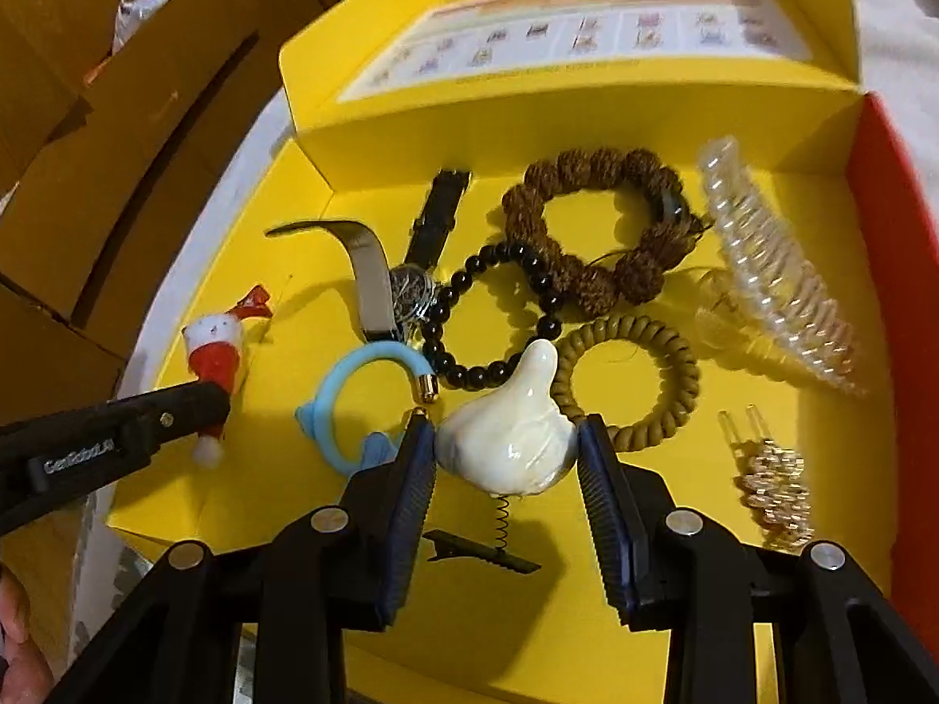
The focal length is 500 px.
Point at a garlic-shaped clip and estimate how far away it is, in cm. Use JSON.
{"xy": [511, 440], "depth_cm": 10.5}
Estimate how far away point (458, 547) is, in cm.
16.6
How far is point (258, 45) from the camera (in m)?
0.977
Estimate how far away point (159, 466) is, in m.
0.196
